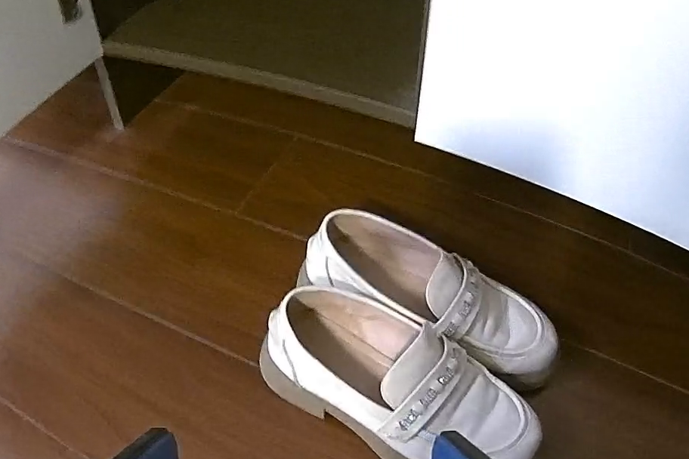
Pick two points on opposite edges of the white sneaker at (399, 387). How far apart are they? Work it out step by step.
Physical span ≈ 9.9 cm
Endpoints: (366, 441), (436, 331)
Apparent span = √((436 - 366)² + (441 - 331)²) = 130 px
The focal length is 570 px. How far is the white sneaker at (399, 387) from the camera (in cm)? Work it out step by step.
Depth = focal length × physical span / apparent span = 570 × 9.9 / 130 = 43.4 cm
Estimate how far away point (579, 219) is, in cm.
57.9
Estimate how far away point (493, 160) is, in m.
0.449
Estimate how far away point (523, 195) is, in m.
0.599
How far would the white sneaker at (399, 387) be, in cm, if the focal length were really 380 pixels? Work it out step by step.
Depth = focal length × physical span / apparent span = 380 × 9.9 / 130 = 28.9 cm
